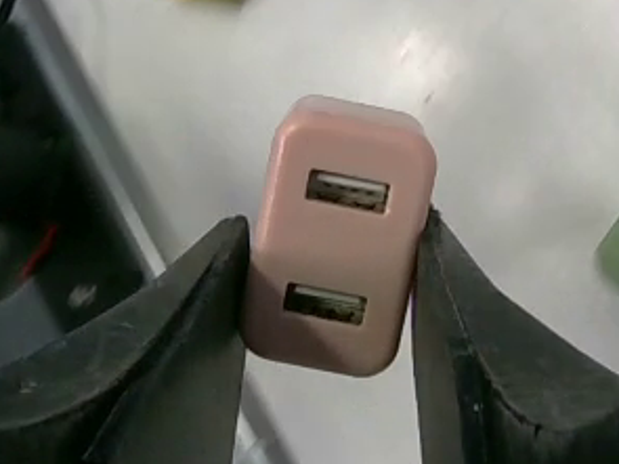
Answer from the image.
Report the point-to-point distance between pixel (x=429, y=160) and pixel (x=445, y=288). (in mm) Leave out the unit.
27

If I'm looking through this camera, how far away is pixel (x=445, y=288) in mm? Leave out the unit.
105

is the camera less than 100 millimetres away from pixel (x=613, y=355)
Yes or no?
No.

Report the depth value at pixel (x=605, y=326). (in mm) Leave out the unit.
337

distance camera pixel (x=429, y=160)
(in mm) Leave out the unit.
125

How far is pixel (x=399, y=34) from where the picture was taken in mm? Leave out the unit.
378

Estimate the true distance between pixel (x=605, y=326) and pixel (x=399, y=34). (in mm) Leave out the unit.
158

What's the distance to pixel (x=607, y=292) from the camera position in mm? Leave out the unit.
336

